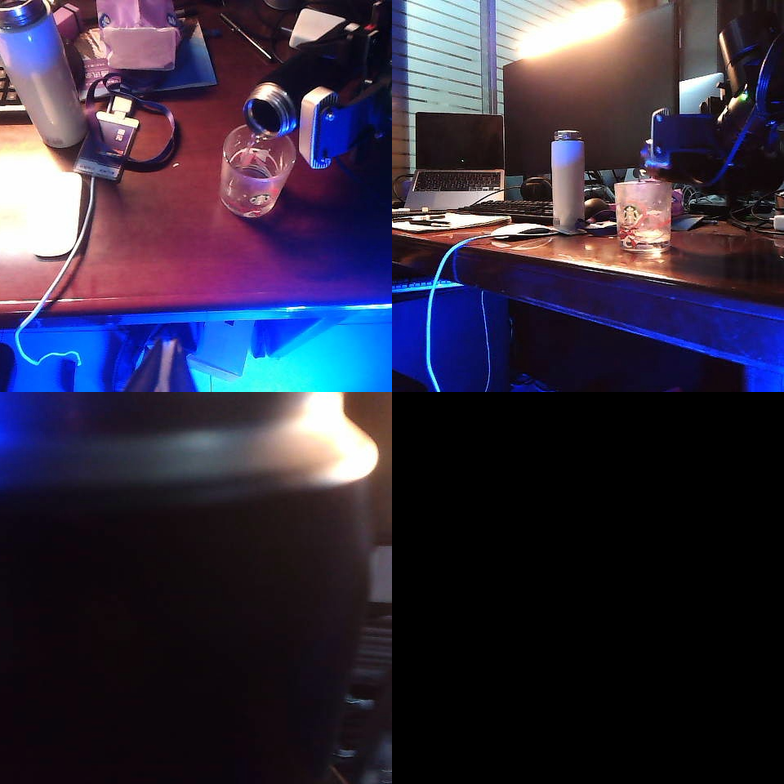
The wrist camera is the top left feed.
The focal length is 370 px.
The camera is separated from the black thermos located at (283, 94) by 342mm.
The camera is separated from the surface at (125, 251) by 438mm.
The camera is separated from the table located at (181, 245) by 443mm.
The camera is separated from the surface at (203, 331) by 998mm.
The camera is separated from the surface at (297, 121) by 356mm.
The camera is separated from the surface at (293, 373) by 1105mm.
